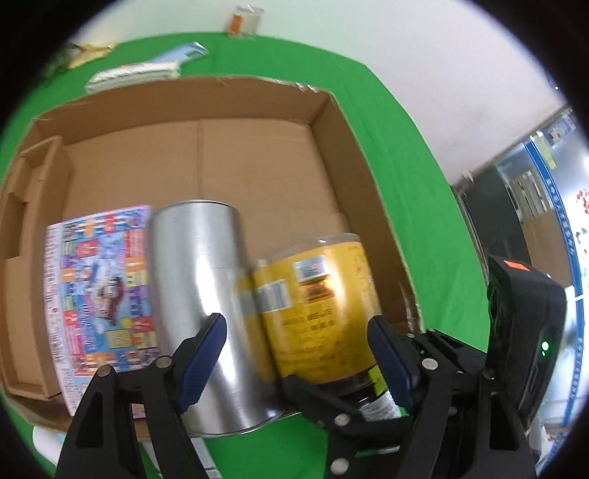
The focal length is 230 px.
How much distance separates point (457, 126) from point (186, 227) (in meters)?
1.589

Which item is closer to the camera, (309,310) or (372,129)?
(309,310)

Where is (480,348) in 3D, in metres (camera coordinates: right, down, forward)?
(0.397, 0.201, 0.338)

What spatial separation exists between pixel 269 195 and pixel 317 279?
0.152 meters

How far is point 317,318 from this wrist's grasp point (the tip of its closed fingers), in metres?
0.013

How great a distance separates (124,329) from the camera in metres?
0.131

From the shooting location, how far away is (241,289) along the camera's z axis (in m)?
0.144

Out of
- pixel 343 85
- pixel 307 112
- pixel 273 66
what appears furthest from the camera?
pixel 343 85

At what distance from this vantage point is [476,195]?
163.9 cm

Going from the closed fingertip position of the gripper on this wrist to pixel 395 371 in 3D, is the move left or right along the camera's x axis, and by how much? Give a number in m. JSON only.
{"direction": "right", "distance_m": 0.043}

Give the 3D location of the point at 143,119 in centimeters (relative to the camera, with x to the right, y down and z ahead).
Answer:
(-20.8, -18.5, 21.6)

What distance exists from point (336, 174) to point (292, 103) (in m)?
0.132

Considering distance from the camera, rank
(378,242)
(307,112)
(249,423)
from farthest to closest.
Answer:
(307,112)
(378,242)
(249,423)

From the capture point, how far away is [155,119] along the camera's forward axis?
0.739 feet

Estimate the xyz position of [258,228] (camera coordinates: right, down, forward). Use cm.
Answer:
(-4.0, -2.7, 23.6)

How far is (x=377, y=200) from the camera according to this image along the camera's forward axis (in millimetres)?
234

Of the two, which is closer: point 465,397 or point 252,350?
point 465,397

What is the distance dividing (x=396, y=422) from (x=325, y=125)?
344 mm

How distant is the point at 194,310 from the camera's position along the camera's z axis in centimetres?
12.4

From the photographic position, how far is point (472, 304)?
359 mm

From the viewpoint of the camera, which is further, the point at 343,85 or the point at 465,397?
the point at 343,85

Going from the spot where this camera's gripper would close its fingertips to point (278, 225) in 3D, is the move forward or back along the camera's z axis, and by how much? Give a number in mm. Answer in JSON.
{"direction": "forward", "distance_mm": 115}

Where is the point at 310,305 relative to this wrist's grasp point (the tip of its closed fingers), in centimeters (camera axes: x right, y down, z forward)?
(0.8, -0.5, 0.2)

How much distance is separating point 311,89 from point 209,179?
19.7 centimetres

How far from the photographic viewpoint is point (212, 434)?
10.0cm

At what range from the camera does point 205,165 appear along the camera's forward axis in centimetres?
23.6

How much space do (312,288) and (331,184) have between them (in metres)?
0.203
